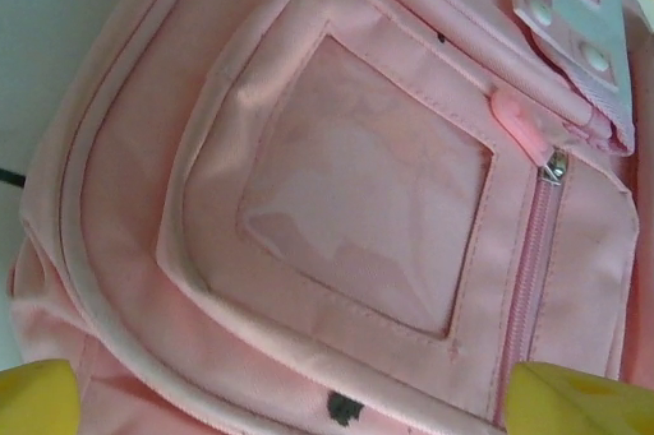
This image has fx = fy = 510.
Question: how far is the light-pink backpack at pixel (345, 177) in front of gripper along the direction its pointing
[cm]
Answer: 6.9 centimeters

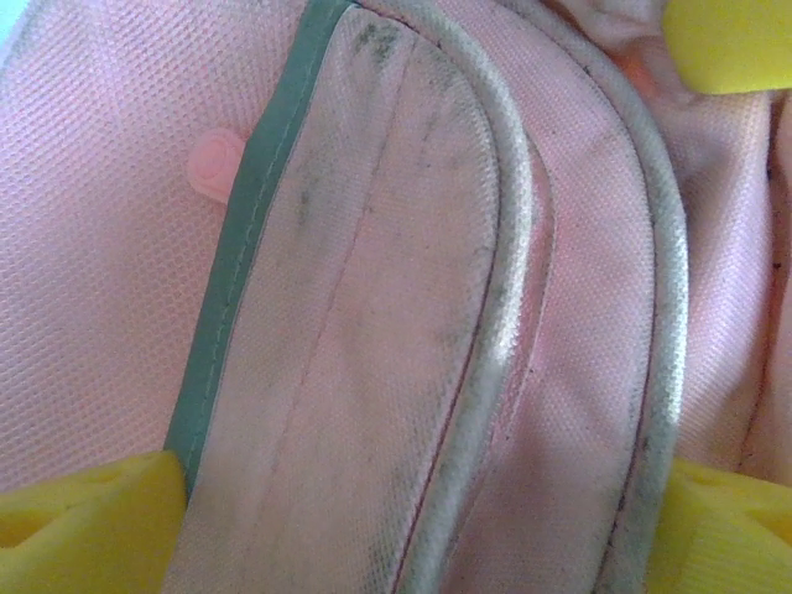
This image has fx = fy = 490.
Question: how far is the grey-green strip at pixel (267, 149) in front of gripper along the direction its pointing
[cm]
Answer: 4.0 centimeters

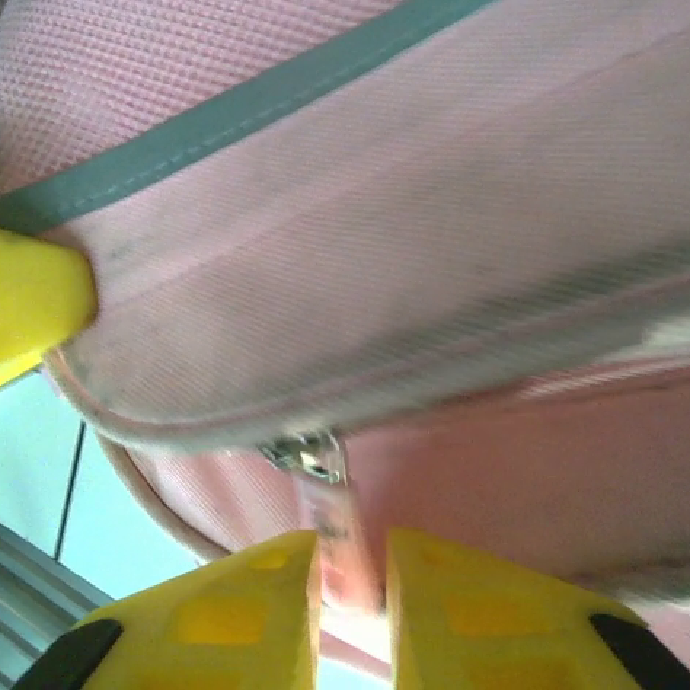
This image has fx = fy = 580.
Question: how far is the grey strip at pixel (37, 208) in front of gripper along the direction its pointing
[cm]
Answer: 5.1 centimeters

